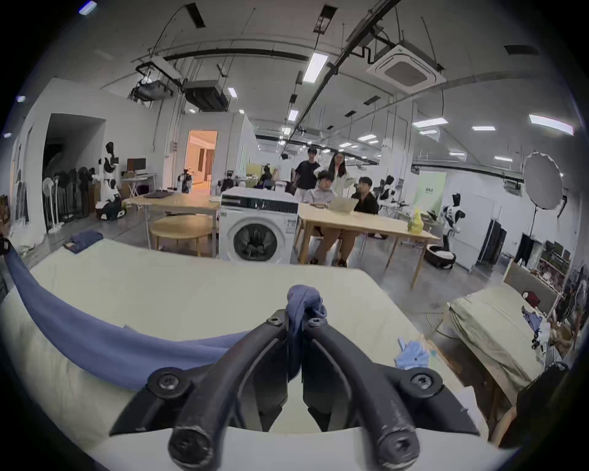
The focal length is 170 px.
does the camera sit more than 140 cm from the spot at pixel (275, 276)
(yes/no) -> no
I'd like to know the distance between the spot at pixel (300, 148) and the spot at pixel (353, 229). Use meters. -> 7.426 m
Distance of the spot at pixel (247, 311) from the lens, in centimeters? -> 54.9 cm
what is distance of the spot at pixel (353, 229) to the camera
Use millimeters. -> 1395 mm
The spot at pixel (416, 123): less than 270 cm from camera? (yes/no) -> no
